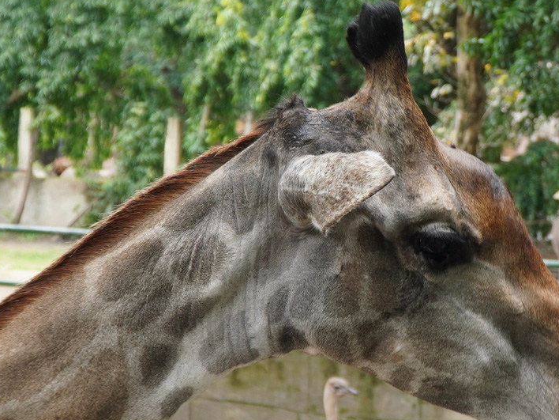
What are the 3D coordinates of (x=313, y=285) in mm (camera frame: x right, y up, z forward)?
(72, -160, 2607)

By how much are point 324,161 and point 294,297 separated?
32cm

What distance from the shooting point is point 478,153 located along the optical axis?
14.9m

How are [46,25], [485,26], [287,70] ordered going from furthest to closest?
[46,25] → [287,70] → [485,26]

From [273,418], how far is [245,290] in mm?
7158

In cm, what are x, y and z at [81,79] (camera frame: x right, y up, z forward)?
(-318, 210, 2003)

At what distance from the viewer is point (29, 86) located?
66.2ft

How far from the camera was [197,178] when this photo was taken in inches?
111

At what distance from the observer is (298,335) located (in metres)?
2.63

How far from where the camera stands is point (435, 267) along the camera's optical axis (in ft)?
8.41

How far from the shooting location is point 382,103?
8.78 feet

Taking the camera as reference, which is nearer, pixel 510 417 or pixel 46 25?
pixel 510 417

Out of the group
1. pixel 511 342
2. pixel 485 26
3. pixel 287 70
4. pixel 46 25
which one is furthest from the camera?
pixel 46 25

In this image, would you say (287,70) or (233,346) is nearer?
(233,346)

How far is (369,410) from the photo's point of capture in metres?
9.46

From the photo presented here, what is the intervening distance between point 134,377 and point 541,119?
13.4 metres

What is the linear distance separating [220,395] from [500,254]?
24.1 feet

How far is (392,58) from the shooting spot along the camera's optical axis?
2695 mm

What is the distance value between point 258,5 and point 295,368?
32.4 ft

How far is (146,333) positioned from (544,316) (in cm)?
85

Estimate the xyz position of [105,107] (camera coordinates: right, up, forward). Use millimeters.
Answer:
(-2914, 1723, 20851)

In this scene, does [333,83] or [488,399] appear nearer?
[488,399]

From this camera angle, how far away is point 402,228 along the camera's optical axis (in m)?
2.54
